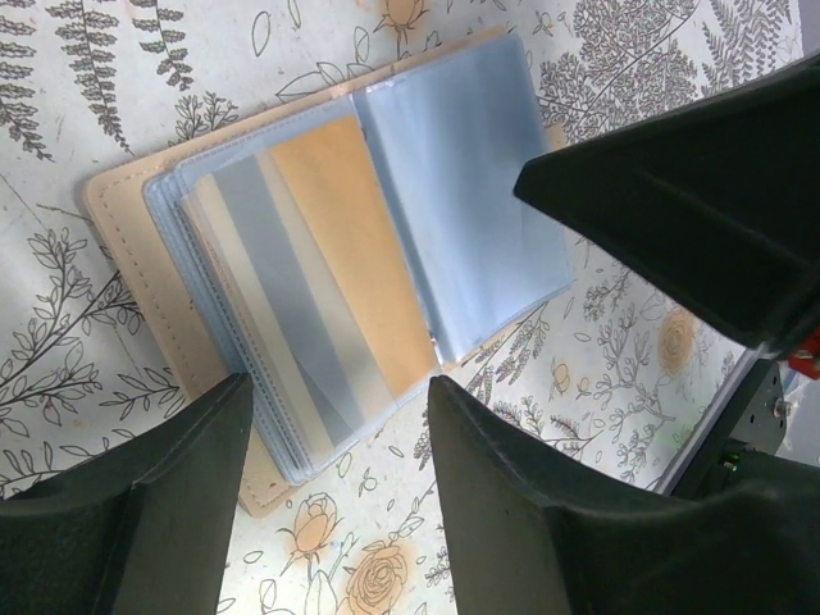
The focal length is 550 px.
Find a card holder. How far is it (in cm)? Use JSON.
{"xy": [363, 253], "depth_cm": 16.5}
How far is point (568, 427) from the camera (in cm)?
25.2
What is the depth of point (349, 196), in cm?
16.0
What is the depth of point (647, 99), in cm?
26.7
